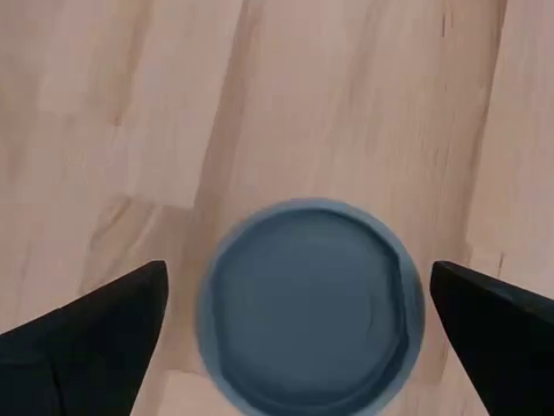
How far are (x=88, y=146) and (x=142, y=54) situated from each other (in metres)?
0.055

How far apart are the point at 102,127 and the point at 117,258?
6.7 centimetres

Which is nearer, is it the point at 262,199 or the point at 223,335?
the point at 223,335

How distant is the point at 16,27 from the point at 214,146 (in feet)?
0.400

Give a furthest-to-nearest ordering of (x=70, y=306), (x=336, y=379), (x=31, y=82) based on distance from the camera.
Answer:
(x=31, y=82), (x=336, y=379), (x=70, y=306)

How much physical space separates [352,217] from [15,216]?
171mm

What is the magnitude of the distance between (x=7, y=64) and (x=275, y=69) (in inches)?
5.49

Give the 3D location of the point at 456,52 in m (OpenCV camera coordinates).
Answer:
(0.096, -0.084, 0.203)

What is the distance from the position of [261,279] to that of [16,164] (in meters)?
0.155

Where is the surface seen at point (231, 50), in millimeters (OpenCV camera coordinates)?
(-24, -83, 198)

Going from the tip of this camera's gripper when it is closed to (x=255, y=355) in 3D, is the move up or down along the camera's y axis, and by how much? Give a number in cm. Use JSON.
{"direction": "down", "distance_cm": 2.4}

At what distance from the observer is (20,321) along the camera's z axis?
0.596 feet

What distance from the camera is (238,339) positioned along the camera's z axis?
0.110m

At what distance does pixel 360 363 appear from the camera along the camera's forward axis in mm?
110

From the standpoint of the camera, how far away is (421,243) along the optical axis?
0.194 meters

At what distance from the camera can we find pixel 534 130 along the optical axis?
202 mm

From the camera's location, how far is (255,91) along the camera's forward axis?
19.7 cm

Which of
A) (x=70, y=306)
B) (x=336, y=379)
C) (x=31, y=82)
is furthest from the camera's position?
(x=31, y=82)

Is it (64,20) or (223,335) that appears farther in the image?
(64,20)

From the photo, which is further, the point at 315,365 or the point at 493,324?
the point at 315,365

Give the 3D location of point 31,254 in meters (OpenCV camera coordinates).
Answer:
(-0.123, 0.023, 0.185)

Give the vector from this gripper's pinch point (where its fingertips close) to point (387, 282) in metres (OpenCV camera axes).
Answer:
(0.024, 0.003, 0.003)

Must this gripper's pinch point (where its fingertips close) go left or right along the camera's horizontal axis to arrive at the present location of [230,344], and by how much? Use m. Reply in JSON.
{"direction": "left", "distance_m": 0.022}

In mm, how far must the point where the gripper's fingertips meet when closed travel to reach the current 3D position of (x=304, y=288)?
5

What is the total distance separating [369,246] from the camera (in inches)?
4.44

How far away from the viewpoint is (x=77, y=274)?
0.185 meters

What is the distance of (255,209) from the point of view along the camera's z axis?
0.192 meters
